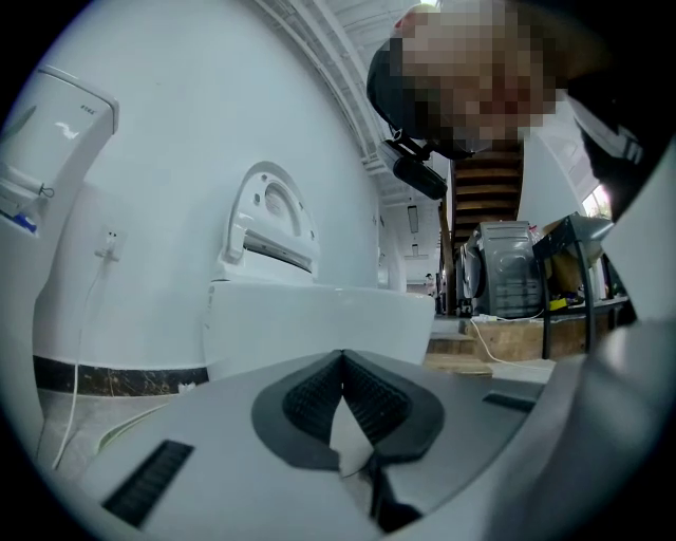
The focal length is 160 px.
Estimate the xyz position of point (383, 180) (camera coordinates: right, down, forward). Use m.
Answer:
(0.853, -1.694, 2.624)

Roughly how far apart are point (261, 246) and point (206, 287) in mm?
256

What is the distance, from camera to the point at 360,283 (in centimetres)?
181.2

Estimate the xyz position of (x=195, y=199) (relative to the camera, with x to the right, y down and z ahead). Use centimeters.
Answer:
(-49.5, -25.6, 41.8)

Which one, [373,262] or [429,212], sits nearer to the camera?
[373,262]

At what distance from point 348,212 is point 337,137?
0.883 meters

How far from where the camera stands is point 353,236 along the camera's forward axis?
167.5cm

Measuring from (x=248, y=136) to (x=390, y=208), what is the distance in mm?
3323

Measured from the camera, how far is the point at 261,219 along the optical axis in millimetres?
444

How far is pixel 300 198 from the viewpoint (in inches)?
29.81

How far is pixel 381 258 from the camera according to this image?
110.64 inches

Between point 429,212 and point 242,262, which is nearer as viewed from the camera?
point 242,262

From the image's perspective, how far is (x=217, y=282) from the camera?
312 millimetres

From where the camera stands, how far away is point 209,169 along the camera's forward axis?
1.460 ft

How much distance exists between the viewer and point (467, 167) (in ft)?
5.802

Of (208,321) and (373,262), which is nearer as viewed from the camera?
(208,321)

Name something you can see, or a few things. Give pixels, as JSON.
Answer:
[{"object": "washing machine", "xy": [502, 269]}]

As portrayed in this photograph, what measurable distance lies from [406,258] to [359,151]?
167.45 inches
